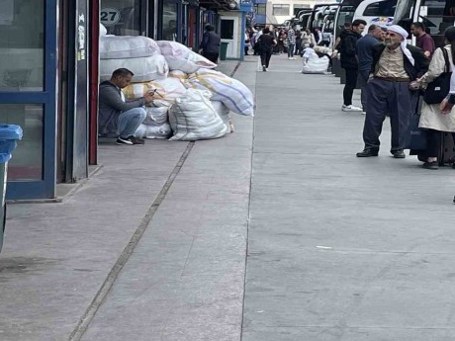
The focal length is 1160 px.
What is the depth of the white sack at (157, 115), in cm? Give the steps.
Edge pixels: (143, 121), (168, 121)
True size ≈ 32.2 cm
Size in the image = 168 - 143 = 25 px
Depth = focal length · true size / size in the image = 1160 · 32.2 / 25 = 1494.1 cm
